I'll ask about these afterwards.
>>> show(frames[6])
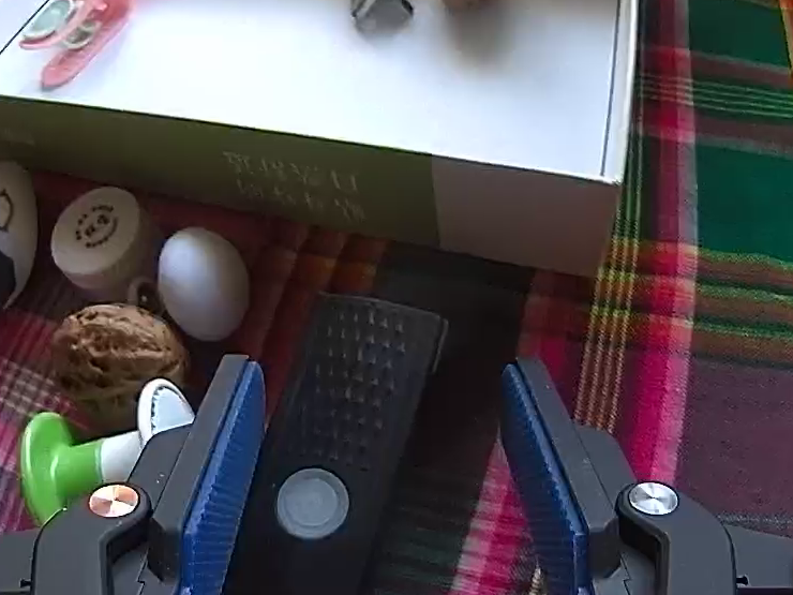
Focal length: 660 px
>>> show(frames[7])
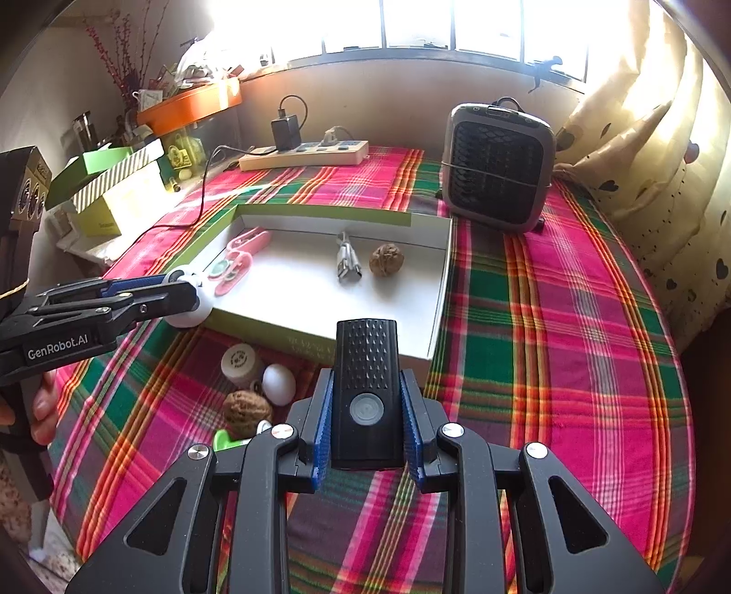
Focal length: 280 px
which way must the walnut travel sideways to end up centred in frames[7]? right
